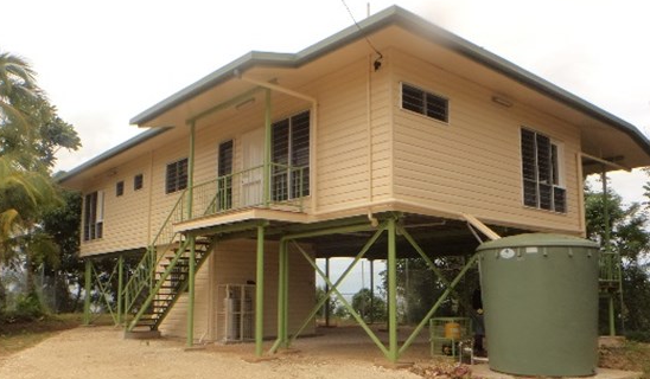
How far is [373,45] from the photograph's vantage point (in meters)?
10.7

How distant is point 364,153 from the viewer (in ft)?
36.1

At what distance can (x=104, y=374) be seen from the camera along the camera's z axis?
10018mm

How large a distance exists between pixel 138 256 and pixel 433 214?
39.6 feet

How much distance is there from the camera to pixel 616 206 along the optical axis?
71.4 ft

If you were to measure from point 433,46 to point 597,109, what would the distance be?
18.2 feet

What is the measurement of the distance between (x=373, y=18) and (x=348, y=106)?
85.5 inches

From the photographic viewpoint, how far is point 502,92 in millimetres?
13170

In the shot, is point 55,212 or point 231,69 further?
point 55,212

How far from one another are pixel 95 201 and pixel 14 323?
16.5ft

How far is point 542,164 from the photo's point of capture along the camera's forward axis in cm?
1454

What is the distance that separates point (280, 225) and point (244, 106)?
3290 millimetres

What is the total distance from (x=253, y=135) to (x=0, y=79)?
9095 mm

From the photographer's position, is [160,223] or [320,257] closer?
[160,223]

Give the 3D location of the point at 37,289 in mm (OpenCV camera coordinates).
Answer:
(-11516, 4012, 25332)

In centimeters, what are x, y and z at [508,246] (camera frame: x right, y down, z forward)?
(257, 81, 892)

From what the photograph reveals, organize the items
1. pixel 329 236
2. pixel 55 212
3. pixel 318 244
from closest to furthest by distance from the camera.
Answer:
1. pixel 329 236
2. pixel 318 244
3. pixel 55 212

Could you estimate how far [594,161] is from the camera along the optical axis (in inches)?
683

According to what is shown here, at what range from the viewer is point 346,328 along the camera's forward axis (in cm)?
2058

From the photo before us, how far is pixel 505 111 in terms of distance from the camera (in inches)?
528

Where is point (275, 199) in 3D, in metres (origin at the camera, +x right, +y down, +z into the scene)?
(-1.01, 0.21, 13.03)

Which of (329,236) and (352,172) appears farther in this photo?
(329,236)

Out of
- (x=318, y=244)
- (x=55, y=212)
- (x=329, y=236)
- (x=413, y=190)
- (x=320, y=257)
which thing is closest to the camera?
(x=413, y=190)
